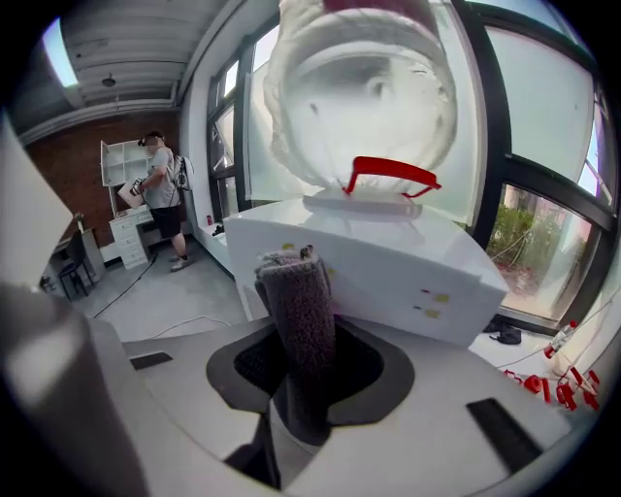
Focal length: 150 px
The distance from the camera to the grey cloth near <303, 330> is 7cm.
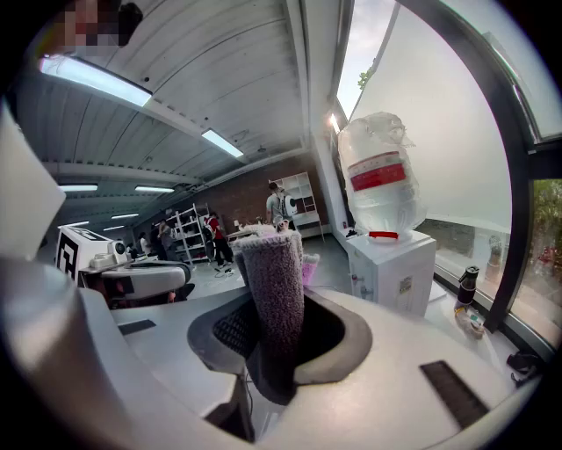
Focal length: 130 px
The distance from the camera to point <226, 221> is 418cm.
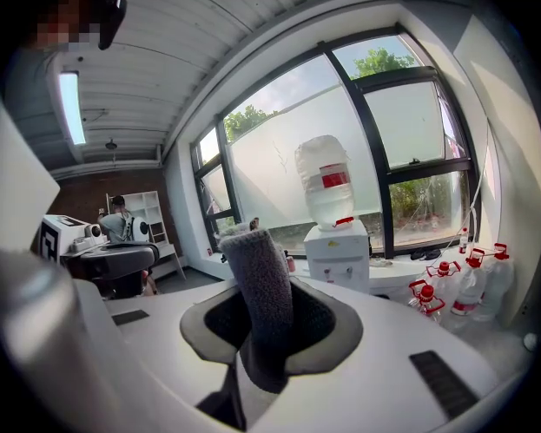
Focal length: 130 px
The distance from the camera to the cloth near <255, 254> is 7cm.
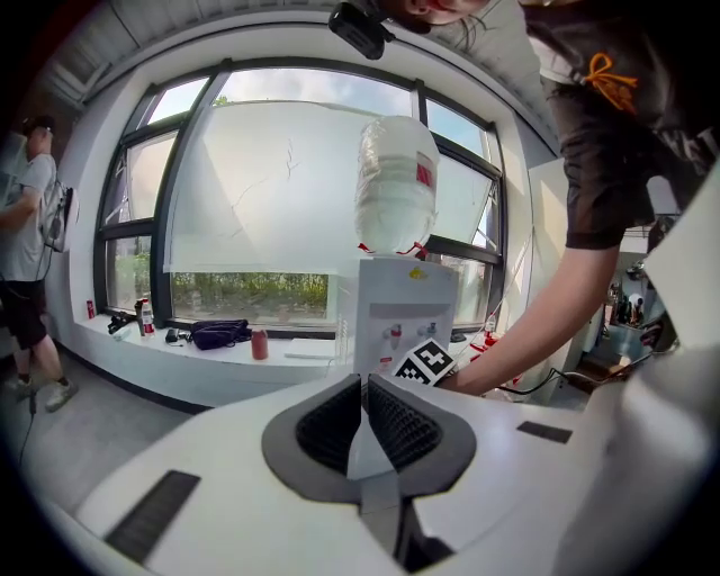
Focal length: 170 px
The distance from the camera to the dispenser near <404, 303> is 40cm.
